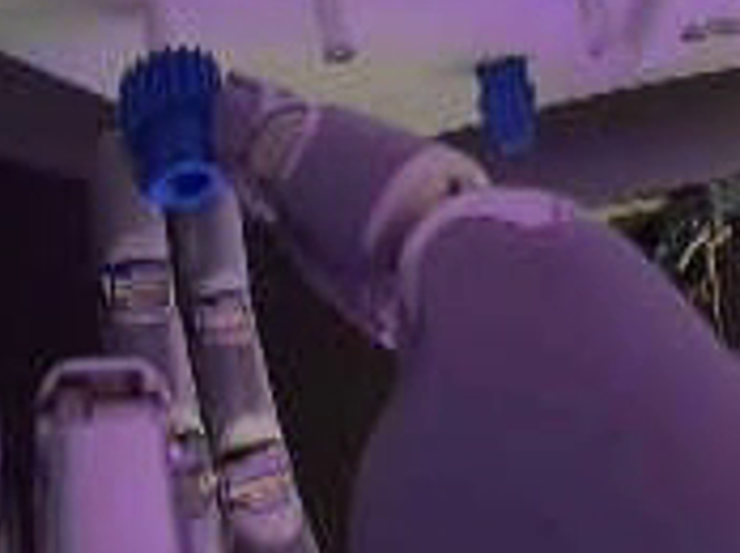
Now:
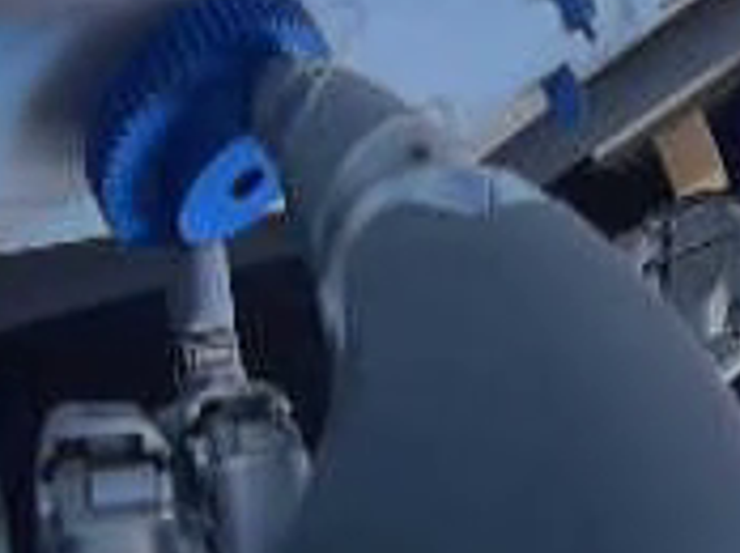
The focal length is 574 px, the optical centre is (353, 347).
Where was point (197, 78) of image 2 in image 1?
moved
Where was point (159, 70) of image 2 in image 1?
moved
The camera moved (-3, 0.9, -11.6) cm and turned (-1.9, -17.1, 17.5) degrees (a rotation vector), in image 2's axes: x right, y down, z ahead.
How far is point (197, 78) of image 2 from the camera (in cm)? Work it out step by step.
In image 1: it moved, so can't triangulate
Estimated depth: about 11.0 cm
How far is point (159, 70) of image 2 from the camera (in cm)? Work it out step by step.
In image 1: it moved, so can't triangulate
Estimated depth: about 10.7 cm
